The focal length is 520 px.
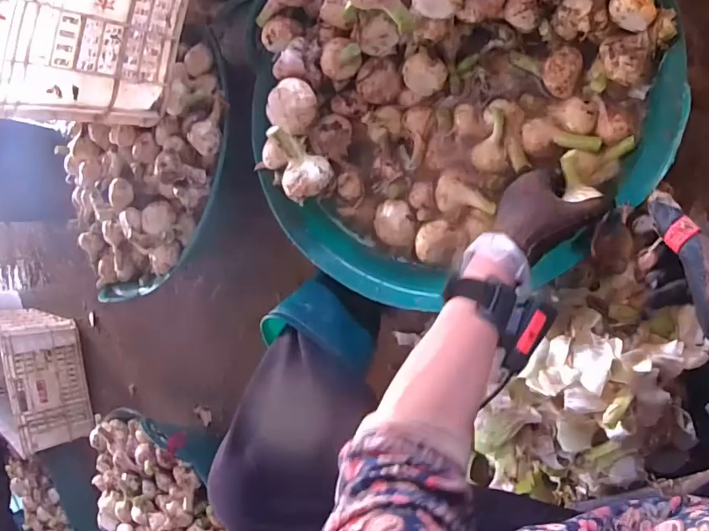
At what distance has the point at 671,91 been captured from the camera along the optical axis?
43.0cm

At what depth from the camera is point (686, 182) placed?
1.796 feet

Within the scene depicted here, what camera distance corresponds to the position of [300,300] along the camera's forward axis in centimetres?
63.1

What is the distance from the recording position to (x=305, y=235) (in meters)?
0.678

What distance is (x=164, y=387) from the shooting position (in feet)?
3.900

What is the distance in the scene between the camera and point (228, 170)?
3.175ft

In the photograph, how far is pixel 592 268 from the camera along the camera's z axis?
1.835ft

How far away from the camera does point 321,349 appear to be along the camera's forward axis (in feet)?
1.885

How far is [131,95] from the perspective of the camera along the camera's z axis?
64.1 cm
